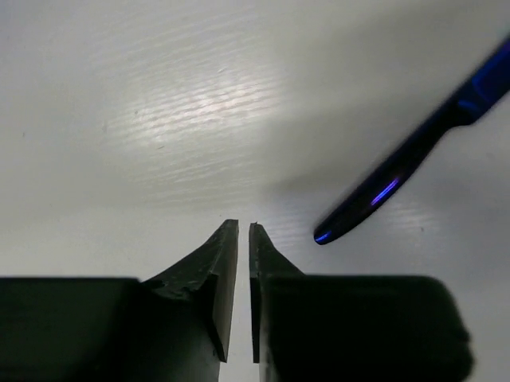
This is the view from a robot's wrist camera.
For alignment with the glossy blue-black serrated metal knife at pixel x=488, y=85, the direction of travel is right.
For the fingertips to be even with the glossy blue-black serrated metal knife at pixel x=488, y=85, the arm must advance 5.5 centimeters.
